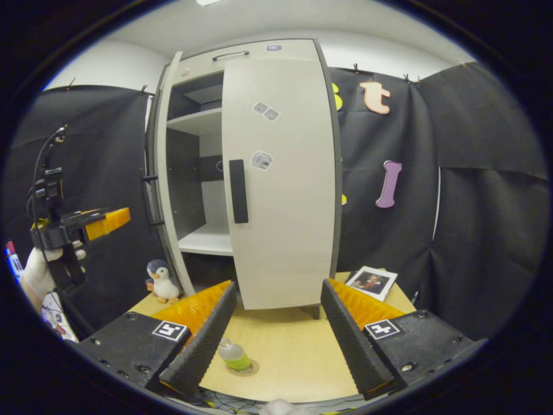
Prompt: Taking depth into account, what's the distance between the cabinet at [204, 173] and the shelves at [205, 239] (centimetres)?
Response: 31.4cm

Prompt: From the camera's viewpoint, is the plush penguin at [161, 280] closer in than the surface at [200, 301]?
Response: no

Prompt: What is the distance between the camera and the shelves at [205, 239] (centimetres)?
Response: 56.0cm

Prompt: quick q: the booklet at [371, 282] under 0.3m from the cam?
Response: no

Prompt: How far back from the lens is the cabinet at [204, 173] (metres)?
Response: 0.696m

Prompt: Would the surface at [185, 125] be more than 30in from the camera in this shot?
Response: no

